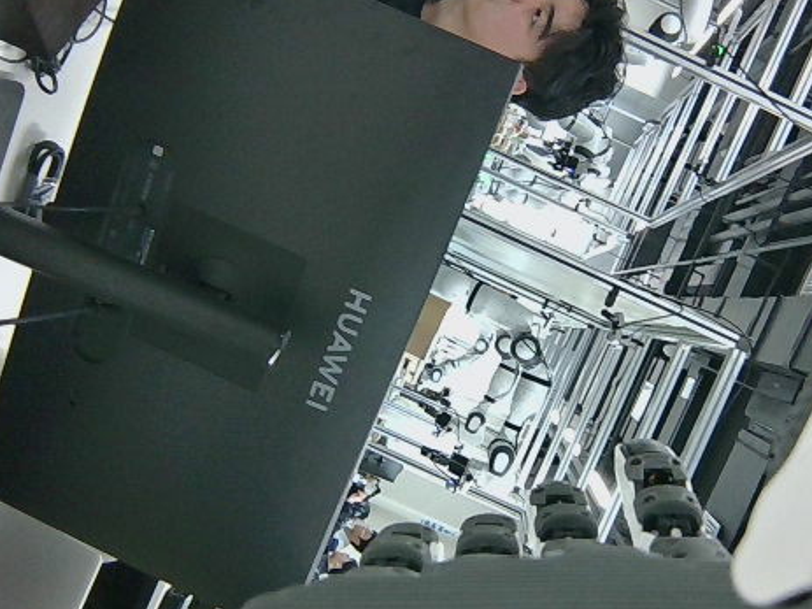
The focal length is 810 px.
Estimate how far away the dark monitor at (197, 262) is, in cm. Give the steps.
Physical size: about 28.6 cm
Opposite edges: (83, 216), (403, 347)
Size in the image = sqrt((403 - 83)^2 + (347 - 216)^2) = 346 px
Distance = focal length * physical size / size in the image = 810 * 28.6 / 346 = 67.0 cm
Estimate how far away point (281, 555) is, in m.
0.70
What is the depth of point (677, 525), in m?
0.20
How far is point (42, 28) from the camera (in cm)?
60.5
